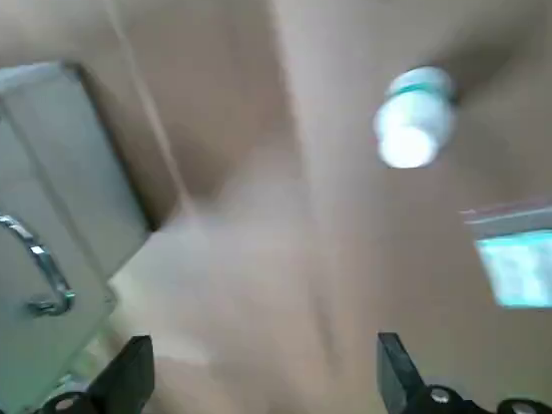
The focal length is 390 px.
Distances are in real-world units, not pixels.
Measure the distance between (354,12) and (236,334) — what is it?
50.4 cm

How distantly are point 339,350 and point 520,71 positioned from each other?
421mm

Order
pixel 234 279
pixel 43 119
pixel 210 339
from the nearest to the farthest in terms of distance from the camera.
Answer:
pixel 43 119 → pixel 234 279 → pixel 210 339

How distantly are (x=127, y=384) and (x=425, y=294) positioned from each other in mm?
387

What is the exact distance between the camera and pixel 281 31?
0.334 meters

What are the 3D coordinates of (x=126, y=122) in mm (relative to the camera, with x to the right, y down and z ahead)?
(-178, -101, 463)

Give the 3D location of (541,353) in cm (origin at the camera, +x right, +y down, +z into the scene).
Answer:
(29.6, 16.4, 42.0)

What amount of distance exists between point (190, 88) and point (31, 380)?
0.324 metres

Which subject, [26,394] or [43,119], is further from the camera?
[43,119]

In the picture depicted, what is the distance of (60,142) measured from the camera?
432 mm

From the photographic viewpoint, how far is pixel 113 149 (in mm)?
496

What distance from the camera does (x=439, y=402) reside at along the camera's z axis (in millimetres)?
92

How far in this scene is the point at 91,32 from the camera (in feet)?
1.348

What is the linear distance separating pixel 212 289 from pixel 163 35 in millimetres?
359

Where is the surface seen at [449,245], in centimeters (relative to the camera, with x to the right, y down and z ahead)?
(17.8, 4.0, 38.9)

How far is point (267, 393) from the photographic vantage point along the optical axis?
0.698 meters

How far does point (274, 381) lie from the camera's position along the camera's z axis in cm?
66.7

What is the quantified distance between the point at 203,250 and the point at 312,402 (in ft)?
1.108

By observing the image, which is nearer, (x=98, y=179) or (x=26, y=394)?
(x=26, y=394)

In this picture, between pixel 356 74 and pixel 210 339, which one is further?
pixel 210 339

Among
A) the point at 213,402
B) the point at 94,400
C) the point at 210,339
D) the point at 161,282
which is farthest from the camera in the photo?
the point at 213,402

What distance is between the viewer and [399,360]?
11.4 centimetres

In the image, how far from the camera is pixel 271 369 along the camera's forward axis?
2.129ft
